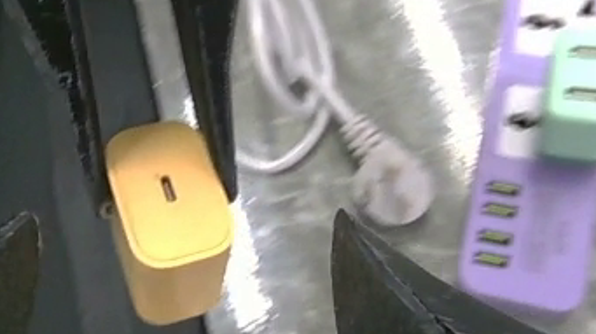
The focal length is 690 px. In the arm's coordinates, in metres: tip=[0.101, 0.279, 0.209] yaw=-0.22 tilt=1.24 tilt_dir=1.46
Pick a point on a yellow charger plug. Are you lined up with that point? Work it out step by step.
Yellow charger plug: at (175, 231)
Where the gripper would land, going straight down: (212, 251)
Error right in the picture ~ -0.009 m
Error up in the picture ~ 0.005 m
Picture right, in the arm's axes = (cos(yaw), sin(yaw)) = (cos(-0.22), sin(-0.22)) = (0.976, -0.218)
Picture up, in the arm's axes = (-sin(yaw), cos(yaw)) = (0.218, 0.976)
Move = error right * picture right + error up * picture up = -0.009 * (0.976, -0.218) + 0.005 * (0.218, 0.976) = (-0.008, 0.007) m
Target = tip + move = (0.101, 0.279) + (-0.008, 0.007) = (0.093, 0.286) m
Length of the move = sqrt((-0.008)**2 + 0.007**2) = 0.011 m
Lined up (within 0.02 m)? 0.011 < 0.02, so yes
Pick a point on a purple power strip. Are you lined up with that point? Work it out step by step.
Purple power strip: at (535, 205)
Where the gripper would land, going straight down: (212, 251)
Error right in the picture ~ 0.096 m
Error up in the picture ~ 0.042 m
Picture right, in the arm's axes = (cos(yaw), sin(yaw)) = (cos(-0.22), sin(-0.22)) = (0.976, -0.218)
Picture up, in the arm's axes = (-sin(yaw), cos(yaw)) = (0.218, 0.976)
Move = error right * picture right + error up * picture up = 0.096 * (0.976, -0.218) + 0.042 * (0.218, 0.976) = (0.103, 0.020) m
Target = tip + move = (0.101, 0.279) + (0.103, 0.020) = (0.204, 0.299) m
Length of the move = sqrt(0.103**2 + 0.020**2) = 0.105 m
Lined up (within 0.02 m)? 0.105 >= 0.02, so no
